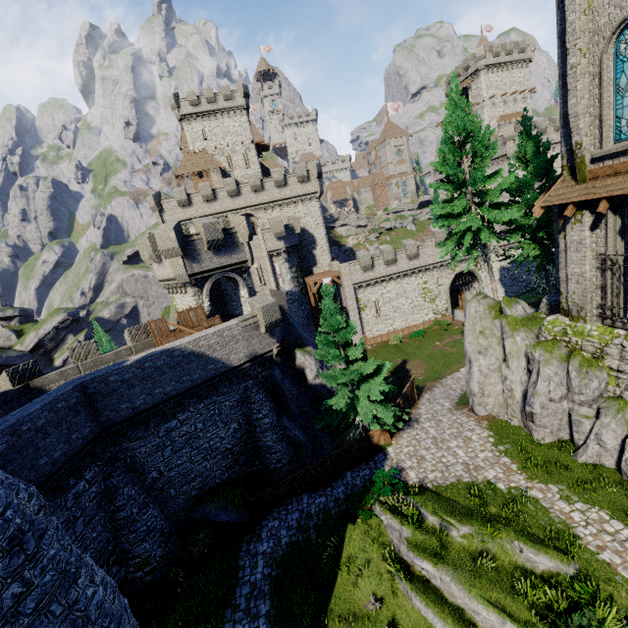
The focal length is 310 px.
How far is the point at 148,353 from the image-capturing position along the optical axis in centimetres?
1631

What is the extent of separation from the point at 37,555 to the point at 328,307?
577 inches

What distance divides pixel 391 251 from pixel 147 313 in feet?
215

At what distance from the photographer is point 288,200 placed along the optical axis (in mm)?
40656

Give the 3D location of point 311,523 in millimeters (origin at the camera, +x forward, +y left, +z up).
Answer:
(16203, 127, -10811)

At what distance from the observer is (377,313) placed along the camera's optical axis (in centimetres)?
3981

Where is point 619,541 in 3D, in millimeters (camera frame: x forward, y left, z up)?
(10508, -10229, -7602)

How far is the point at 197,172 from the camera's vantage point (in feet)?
156

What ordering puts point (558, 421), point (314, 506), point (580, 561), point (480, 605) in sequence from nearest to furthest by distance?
1. point (480, 605)
2. point (580, 561)
3. point (558, 421)
4. point (314, 506)

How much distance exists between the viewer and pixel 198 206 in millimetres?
38625

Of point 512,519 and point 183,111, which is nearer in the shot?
point 512,519

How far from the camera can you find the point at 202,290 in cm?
2247

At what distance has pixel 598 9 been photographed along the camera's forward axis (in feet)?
37.5

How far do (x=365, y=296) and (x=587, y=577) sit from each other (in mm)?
31133

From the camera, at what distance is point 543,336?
16391 millimetres

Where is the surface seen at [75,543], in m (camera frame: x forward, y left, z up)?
(13.06, 9.94, -9.53)

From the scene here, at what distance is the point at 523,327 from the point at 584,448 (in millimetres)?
6353

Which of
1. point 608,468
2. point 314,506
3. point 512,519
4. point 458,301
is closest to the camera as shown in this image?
point 512,519

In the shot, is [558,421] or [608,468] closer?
[608,468]

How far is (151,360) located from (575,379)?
2026cm

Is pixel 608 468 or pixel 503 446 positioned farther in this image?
pixel 503 446

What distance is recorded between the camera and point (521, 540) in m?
10.9

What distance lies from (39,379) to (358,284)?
3029 centimetres
